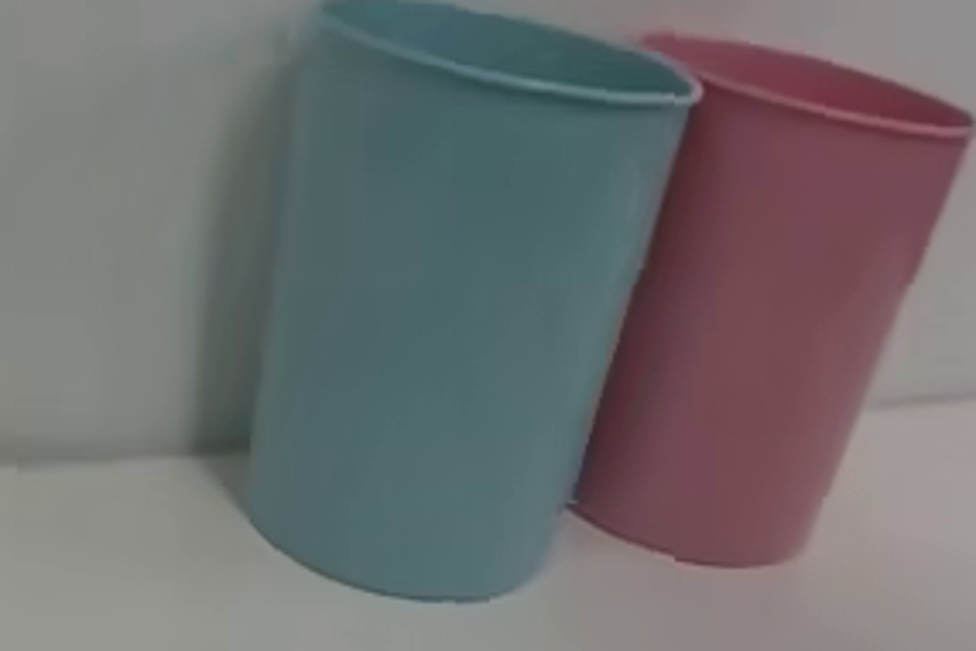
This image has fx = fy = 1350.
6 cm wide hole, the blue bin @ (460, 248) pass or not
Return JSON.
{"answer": false}
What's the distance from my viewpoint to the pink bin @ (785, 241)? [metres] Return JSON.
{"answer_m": 0.59}
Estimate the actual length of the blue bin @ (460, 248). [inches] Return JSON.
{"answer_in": 10}
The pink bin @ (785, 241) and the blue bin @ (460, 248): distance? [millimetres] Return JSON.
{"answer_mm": 162}
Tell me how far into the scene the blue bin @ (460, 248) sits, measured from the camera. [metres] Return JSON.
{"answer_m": 0.52}
